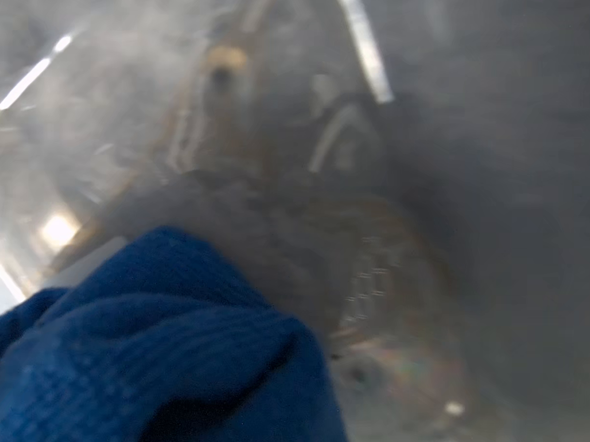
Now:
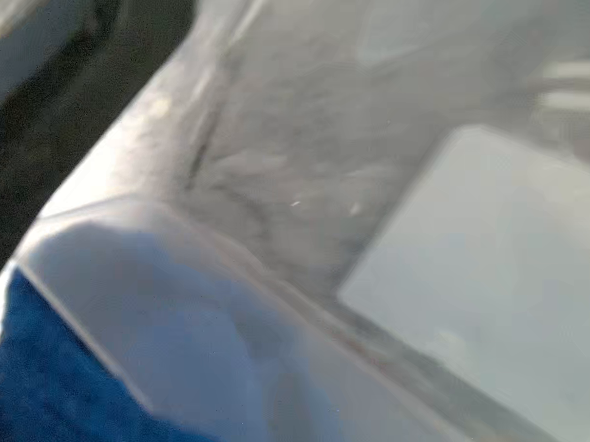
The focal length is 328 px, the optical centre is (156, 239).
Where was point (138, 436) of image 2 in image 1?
moved
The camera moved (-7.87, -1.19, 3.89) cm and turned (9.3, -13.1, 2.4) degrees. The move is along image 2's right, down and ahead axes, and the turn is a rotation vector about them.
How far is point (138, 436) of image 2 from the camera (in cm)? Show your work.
Match in image 1: it moved, so can't triangulate
Depth by eye ≈ 7.5 cm
